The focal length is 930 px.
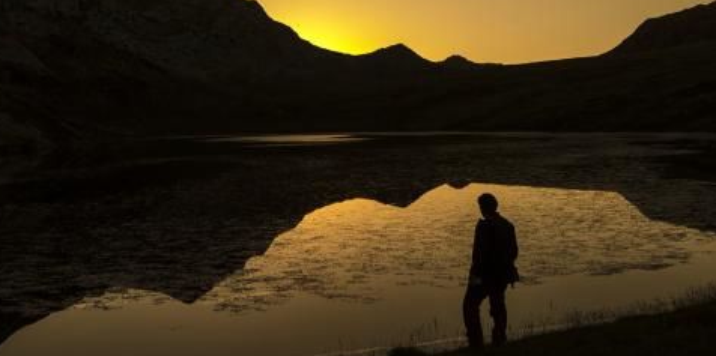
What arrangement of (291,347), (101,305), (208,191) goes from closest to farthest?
(291,347) → (101,305) → (208,191)

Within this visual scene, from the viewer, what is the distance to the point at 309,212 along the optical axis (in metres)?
60.0

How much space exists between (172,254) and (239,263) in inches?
171

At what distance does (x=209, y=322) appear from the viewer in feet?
98.8

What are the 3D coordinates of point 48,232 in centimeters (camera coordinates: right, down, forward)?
(-1720, 300, 5218)

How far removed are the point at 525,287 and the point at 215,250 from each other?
55.9 ft

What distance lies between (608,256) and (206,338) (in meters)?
19.5

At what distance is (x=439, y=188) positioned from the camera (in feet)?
241

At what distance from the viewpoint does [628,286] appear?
33.9 meters

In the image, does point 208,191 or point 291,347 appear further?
point 208,191

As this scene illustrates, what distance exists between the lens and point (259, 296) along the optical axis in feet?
111

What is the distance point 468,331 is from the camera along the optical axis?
21.9m

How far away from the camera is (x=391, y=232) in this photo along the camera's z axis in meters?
49.7

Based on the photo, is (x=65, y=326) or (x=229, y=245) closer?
(x=65, y=326)

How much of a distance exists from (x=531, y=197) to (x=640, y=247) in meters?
22.0

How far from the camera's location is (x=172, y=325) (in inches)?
1179

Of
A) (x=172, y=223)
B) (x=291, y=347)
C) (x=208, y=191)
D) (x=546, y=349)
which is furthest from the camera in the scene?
(x=208, y=191)

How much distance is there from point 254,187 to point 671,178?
3434 cm

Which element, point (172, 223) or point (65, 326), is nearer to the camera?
point (65, 326)

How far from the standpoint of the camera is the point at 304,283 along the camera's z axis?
119ft

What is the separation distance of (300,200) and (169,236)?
1874cm

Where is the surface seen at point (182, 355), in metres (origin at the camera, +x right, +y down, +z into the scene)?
(-4.88, 4.94, 26.32)

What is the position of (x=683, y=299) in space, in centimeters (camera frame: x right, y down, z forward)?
(1021, 381, 2927)
